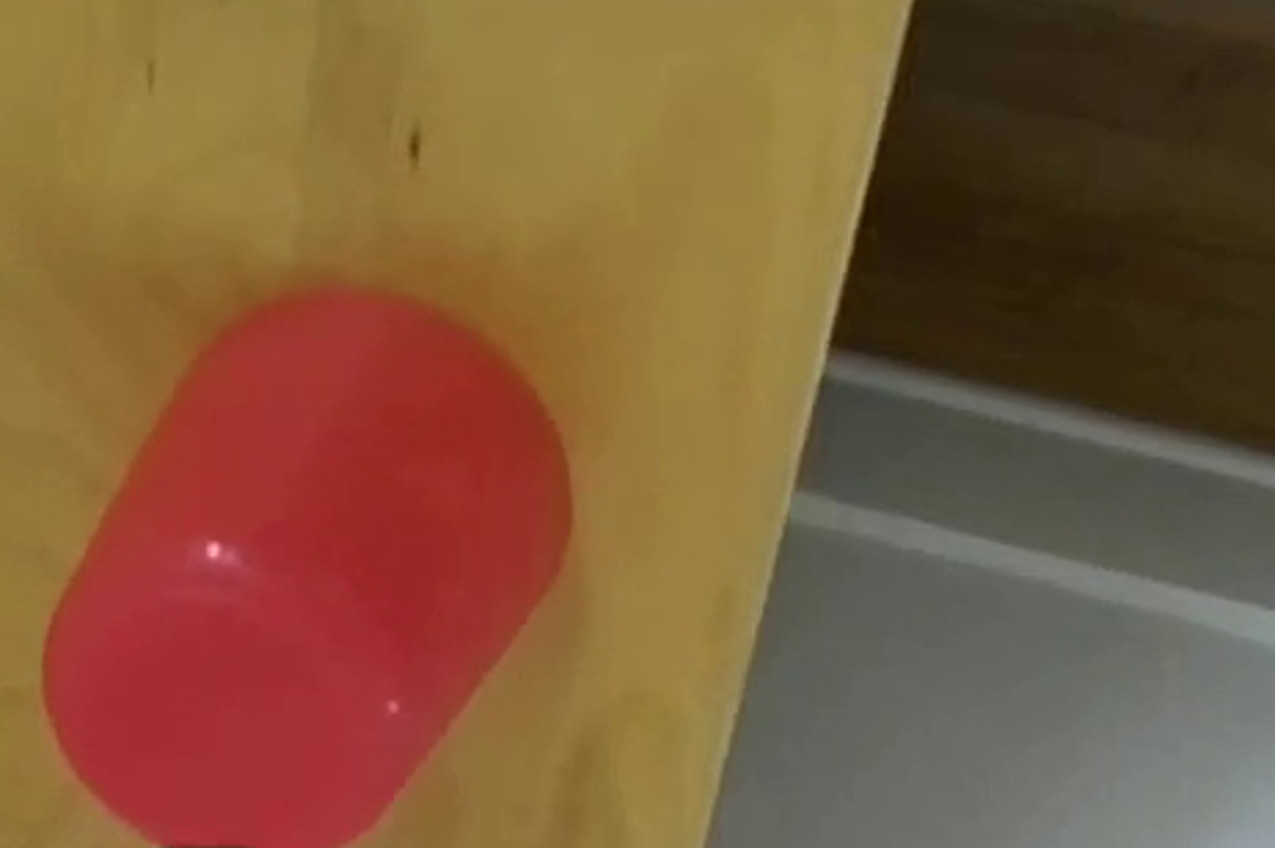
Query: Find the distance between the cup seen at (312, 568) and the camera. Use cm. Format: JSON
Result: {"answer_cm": 28.8}
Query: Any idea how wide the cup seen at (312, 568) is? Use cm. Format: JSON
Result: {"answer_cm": 6.5}
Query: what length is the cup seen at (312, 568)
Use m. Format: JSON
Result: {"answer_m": 0.101}
